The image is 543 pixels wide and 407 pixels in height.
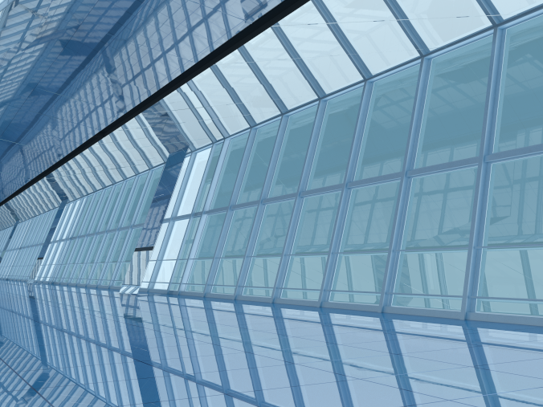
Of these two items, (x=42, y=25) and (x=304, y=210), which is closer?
(x=42, y=25)

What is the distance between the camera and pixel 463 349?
6.81m

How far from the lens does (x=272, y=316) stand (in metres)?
11.5

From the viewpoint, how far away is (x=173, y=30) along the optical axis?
8.87m

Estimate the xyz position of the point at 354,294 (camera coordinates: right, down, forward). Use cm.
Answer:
(459, 472, 4006)

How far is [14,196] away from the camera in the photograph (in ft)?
99.9

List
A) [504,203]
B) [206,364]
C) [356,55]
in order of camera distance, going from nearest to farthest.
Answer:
[206,364] < [356,55] < [504,203]

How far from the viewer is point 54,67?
11401mm

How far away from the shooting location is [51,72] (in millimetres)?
11698

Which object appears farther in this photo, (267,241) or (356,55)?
(267,241)

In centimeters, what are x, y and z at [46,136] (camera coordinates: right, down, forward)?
(-544, -162, 1697)

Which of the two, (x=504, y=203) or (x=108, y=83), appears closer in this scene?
(x=108, y=83)

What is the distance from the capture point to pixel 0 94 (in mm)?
13723

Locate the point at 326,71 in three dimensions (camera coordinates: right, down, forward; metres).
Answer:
(1.01, -2.38, 12.54)

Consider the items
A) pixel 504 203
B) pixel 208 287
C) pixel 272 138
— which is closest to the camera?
pixel 208 287

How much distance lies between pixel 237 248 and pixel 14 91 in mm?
25874

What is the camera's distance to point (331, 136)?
139ft

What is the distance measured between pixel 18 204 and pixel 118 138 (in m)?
20.7

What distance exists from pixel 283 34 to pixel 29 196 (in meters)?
24.9

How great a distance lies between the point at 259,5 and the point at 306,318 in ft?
17.0

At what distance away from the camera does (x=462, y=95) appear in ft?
156

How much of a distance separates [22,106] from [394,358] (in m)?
10.7

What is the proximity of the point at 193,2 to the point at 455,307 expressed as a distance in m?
39.3
